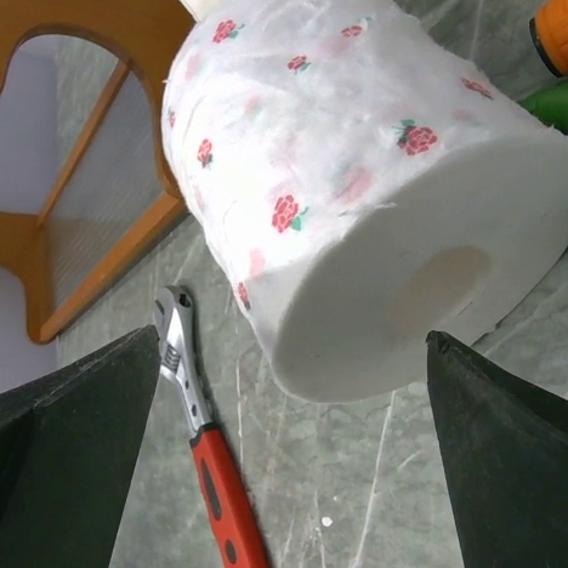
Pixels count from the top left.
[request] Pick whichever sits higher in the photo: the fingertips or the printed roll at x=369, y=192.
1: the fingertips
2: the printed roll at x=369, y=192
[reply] 2
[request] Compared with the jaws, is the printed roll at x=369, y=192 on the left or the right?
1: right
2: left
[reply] 1
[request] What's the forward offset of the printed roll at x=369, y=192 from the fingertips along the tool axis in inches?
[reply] 0.4 inches
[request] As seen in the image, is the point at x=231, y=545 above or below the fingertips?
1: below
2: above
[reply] 1
